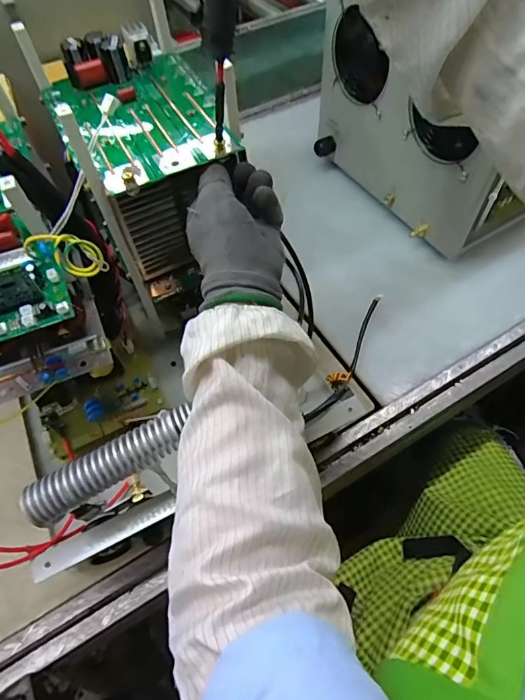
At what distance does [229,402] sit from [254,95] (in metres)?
0.906

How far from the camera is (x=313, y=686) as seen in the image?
0.181 metres

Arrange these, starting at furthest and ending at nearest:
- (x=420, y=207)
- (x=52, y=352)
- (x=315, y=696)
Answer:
(x=420, y=207) → (x=52, y=352) → (x=315, y=696)

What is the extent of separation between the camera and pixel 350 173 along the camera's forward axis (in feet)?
2.295

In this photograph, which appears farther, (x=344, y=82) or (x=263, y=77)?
(x=263, y=77)

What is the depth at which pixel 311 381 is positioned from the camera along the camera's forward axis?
0.509 m

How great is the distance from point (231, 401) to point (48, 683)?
1.090ft

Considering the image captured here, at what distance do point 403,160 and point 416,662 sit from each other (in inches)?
22.75

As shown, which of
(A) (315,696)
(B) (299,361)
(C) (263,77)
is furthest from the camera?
(C) (263,77)

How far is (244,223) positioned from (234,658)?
27.5 centimetres

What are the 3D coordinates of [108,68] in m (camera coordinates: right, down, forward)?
(-0.146, -0.266, 0.413)

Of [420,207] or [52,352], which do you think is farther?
[420,207]

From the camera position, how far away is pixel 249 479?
0.863ft

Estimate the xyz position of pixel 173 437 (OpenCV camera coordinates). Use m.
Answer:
(-0.068, 0.067, 0.333)

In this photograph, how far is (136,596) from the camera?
419 millimetres

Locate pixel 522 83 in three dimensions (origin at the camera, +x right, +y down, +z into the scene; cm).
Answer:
(13.3, -13.6, 22.0)

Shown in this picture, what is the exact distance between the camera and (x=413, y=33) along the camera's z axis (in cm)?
23.6

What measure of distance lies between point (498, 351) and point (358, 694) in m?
0.461

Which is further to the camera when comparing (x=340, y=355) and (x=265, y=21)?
(x=265, y=21)

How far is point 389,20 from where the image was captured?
0.802 ft

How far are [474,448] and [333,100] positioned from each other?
0.559 meters

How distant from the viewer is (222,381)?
28.4 centimetres

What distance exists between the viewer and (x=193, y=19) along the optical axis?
28.7 cm
